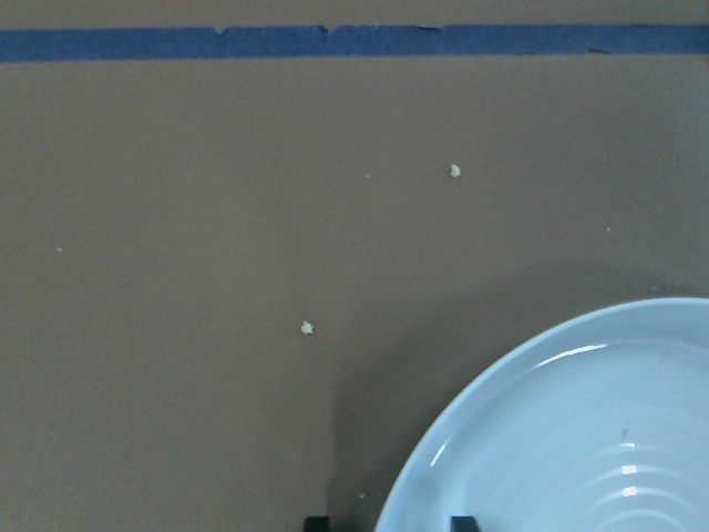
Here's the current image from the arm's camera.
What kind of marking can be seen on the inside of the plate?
Faint curved rings and bright glints
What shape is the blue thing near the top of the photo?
It is a long, narrow, straight strip.
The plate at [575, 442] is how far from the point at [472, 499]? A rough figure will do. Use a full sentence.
distance from the point at [472, 499] to the plate at [575, 442] is roughly 36 millimeters
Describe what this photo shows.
A pale, glossy plate sits at the lower right on a plain brown surface, partly cut off by the edge of the photo. A strip of blue tape runs across the top, and a few small pale bits are scattered on the surface. Two dark tips, probably the gripper's, poke in at the bottom edge.
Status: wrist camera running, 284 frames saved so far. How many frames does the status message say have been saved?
The status message says 284 frames have been saved.
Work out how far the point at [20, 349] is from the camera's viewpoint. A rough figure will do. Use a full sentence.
The distance from the camera to the point at [20, 349] is 153 millimeters.
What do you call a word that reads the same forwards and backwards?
A word that reads the same forwards and backwards is called a palindrome.
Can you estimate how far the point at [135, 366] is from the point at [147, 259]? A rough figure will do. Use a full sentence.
The actual distance between the point at [147, 259] and the point at [135, 366] is close to 32 millimeters.
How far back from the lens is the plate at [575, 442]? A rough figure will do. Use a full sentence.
The camera sees the plate at [575, 442] at a depth of 156 millimeters.
